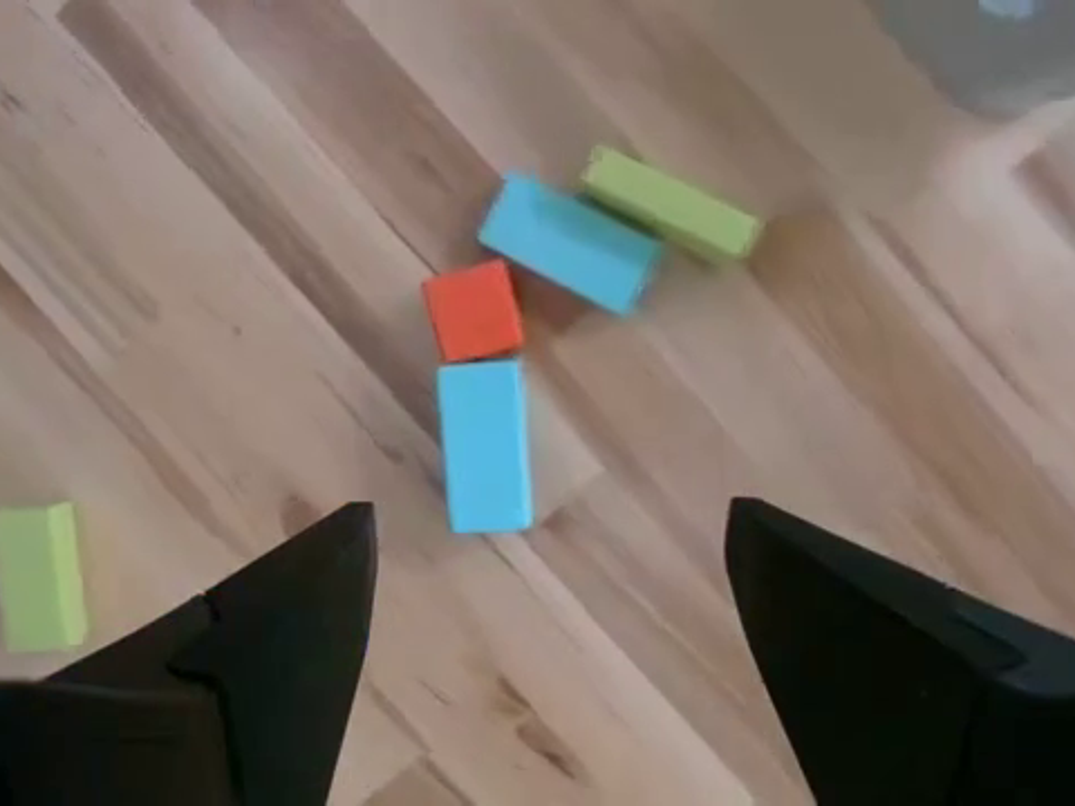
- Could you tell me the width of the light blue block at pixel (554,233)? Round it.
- Approx. 3 centimeters.
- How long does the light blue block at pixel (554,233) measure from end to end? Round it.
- Approx. 6 centimeters.
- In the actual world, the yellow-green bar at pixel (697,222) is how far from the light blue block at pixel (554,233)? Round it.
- Approx. 5 centimeters.
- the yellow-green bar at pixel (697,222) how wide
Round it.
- Approx. 2 centimeters.
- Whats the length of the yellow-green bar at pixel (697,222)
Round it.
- Approx. 6 centimeters.
